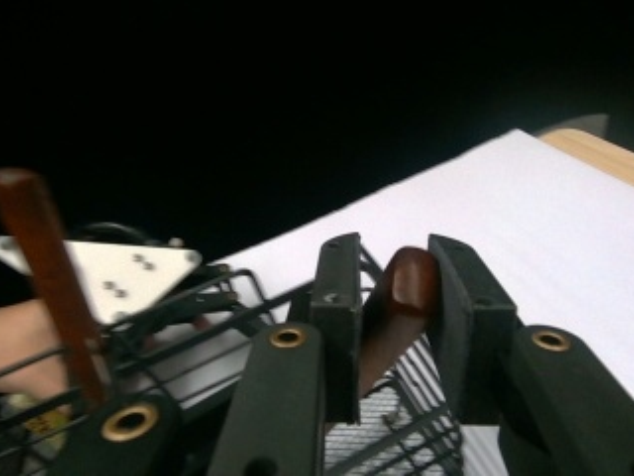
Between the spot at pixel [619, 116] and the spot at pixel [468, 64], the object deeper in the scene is the spot at pixel [619, 116].
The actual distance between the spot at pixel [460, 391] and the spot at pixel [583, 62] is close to 141.9 cm.
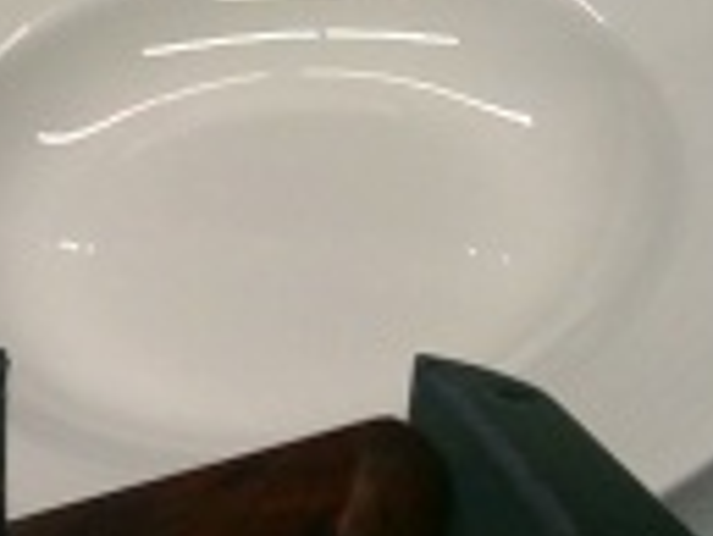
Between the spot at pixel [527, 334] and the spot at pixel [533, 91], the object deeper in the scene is the spot at pixel [533, 91].
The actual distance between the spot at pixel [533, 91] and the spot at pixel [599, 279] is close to 5.9 cm.
